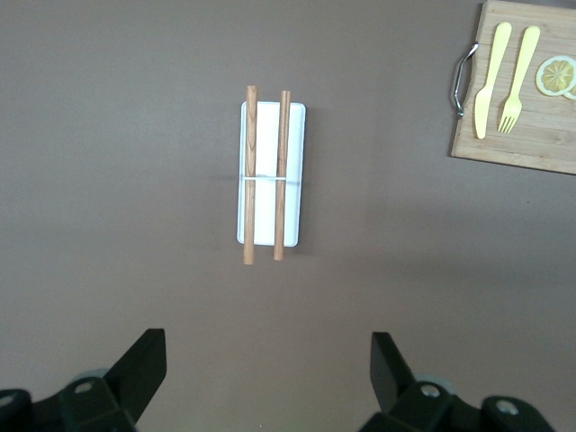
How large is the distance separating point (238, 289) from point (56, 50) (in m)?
0.51

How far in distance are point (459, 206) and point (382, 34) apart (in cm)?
30.9

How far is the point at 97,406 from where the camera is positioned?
3.78 inches

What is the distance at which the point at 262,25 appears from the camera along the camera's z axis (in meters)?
0.56

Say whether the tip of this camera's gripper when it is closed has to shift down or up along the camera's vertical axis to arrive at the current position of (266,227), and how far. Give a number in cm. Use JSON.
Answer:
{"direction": "up", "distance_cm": 5.0}

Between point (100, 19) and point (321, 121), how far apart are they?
0.40 metres

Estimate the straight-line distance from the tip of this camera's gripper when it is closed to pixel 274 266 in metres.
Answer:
0.45

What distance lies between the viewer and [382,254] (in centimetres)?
60.6

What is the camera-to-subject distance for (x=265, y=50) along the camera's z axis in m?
0.56

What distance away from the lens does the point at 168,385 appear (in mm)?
660

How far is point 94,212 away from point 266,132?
0.34 m

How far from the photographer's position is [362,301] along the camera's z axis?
0.62 m

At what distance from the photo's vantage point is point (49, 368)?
0.66 m

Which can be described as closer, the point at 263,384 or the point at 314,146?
the point at 314,146

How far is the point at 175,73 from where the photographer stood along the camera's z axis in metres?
0.58

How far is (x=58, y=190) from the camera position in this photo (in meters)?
0.61

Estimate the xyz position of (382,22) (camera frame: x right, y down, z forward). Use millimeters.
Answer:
(147, -314, 552)

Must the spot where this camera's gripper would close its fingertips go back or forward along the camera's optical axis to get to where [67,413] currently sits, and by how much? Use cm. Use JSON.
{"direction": "back", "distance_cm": 7.0}

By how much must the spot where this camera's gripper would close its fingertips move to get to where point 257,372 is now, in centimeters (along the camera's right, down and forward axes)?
(-5.1, 22.2, 48.4)

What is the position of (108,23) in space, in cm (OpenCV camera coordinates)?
(-30.0, -32.2, 56.8)

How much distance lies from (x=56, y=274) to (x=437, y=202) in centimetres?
69.5

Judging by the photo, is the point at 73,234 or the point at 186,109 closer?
the point at 186,109

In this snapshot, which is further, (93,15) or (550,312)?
(550,312)

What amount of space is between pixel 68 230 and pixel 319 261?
454mm

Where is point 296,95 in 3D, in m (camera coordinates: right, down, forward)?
(0.009, -0.204, 0.574)
